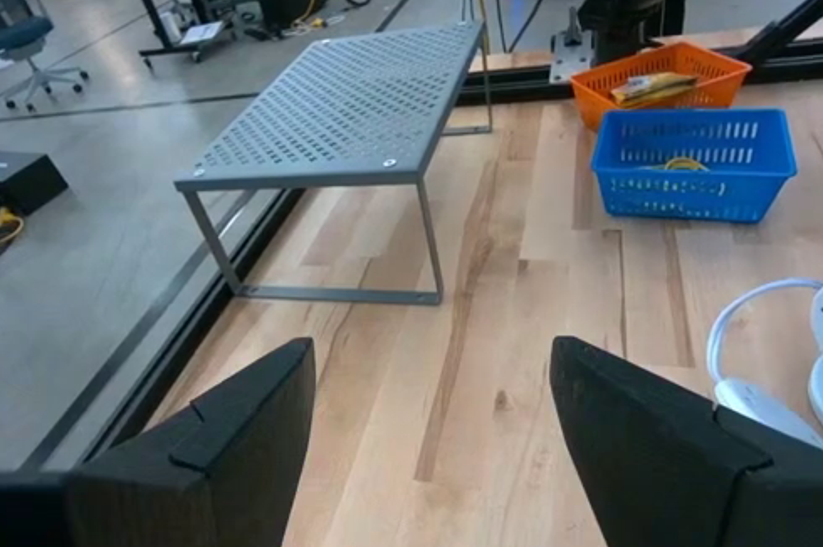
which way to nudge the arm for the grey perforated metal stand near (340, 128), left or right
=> left
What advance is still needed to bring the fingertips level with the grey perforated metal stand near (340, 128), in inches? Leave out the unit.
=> 15.0
